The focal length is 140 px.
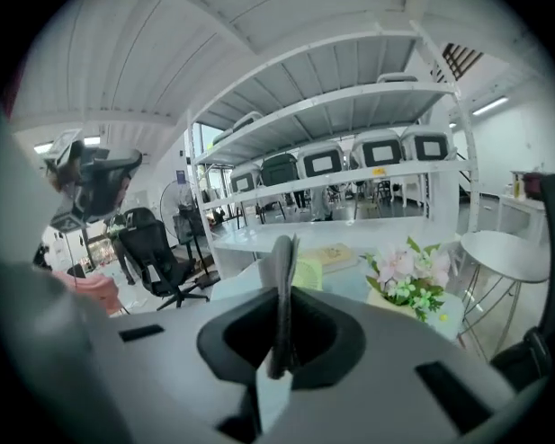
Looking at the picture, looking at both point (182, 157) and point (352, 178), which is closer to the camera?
point (352, 178)

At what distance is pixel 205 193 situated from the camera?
4427mm

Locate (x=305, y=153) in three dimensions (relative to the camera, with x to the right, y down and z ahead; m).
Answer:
(0.182, -0.458, 0.824)

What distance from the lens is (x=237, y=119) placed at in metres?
1.243

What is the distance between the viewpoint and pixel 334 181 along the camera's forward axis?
626 mm

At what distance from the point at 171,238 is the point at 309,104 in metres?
4.306

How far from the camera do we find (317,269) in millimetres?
347

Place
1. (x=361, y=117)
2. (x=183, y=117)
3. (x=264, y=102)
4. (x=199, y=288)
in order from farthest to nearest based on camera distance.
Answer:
(x=183, y=117), (x=199, y=288), (x=264, y=102), (x=361, y=117)

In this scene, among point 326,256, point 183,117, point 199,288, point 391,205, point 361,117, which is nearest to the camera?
point 326,256

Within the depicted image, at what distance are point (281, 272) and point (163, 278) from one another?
57.76 inches

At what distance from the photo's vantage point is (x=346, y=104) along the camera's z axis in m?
0.577

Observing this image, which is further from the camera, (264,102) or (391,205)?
(391,205)

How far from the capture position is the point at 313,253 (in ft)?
1.893

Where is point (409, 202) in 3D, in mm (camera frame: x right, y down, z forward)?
(3266, -472, 2476)

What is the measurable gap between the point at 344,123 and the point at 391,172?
0.642 m

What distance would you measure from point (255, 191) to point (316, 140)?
80.2 centimetres

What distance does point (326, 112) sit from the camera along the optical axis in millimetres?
669

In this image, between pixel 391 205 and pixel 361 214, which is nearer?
pixel 361 214

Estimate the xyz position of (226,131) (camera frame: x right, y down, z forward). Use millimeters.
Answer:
(-493, -851, 1096)

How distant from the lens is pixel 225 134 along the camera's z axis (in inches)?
43.41

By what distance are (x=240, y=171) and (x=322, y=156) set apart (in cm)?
67.3

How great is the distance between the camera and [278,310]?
9.0 centimetres

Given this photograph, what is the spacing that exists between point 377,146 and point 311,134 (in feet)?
1.947
